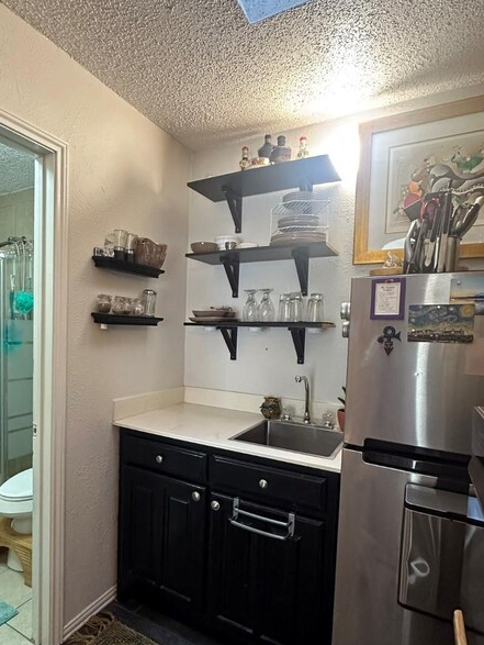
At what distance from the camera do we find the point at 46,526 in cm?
144

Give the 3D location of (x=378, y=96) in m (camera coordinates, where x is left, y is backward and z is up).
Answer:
(-0.61, -1.87, 1.03)

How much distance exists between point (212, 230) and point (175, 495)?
1535 millimetres

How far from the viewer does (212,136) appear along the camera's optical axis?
225cm

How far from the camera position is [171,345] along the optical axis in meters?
2.25

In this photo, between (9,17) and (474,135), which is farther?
(474,135)

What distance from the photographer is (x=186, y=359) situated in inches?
93.2

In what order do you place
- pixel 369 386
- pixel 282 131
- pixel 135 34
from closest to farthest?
pixel 369 386 < pixel 135 34 < pixel 282 131

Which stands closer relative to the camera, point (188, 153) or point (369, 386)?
point (369, 386)

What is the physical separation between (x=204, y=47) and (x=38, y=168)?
82cm

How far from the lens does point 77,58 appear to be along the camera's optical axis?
1.57m

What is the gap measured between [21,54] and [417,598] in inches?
88.9

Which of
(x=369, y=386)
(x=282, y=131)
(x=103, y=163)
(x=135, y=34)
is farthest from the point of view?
(x=282, y=131)

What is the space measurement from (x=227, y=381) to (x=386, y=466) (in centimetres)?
119

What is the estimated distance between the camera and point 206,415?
201 cm

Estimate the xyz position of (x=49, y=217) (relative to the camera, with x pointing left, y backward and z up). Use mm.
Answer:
(797, -1485, 427)

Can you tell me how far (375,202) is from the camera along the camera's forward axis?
1.93 meters

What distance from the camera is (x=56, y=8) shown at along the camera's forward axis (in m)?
1.32

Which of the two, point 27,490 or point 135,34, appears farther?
point 27,490

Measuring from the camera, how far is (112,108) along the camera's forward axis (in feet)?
5.87

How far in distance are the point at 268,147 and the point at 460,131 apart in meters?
0.84

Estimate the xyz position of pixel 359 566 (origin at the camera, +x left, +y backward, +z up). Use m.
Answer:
(-0.38, -1.20, -0.80)

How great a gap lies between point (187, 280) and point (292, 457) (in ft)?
4.50
